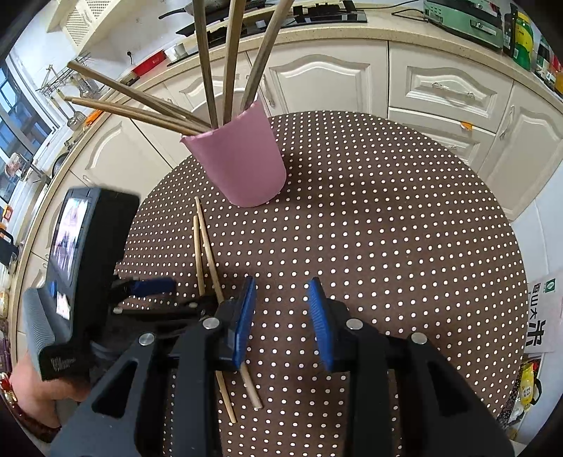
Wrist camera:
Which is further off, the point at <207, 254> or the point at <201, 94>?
The point at <201, 94>.

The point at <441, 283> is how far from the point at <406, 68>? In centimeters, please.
Approximately 54.7 cm.

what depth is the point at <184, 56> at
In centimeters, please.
Approximately 57.4 cm.

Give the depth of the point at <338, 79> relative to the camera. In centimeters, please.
Approximately 48.6 cm.

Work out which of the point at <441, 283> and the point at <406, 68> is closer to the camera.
The point at <441, 283>.

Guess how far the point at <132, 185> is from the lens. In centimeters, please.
Approximately 96.2 cm.

